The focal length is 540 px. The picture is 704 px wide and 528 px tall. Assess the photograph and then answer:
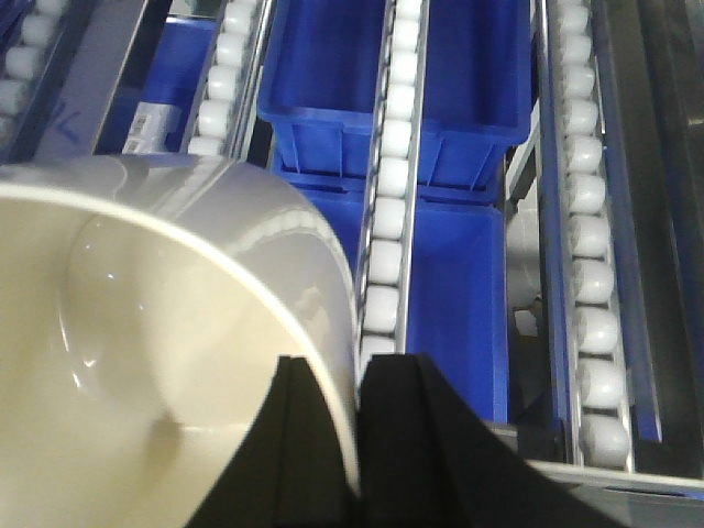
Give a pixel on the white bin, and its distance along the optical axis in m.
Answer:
(133, 331), 0.162 m

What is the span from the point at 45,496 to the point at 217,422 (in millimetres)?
47

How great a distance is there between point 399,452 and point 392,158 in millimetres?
352

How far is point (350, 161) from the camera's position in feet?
2.444

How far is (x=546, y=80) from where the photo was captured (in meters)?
0.473

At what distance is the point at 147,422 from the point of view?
16.3 cm

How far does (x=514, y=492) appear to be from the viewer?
2.71 inches

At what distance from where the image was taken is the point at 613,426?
343mm

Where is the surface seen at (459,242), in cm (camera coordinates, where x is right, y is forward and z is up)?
(16.4, 83.3, 0.5)

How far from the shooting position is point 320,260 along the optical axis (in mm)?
122

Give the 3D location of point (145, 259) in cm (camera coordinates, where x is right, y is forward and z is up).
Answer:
(-5.9, 15.6, -0.4)

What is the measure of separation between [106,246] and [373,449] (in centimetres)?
10.4

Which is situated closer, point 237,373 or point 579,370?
point 237,373

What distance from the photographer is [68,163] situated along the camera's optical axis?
107 mm

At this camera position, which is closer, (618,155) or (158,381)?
(158,381)

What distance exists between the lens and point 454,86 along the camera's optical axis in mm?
851

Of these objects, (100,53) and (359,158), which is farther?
(359,158)

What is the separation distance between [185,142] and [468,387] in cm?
56.7
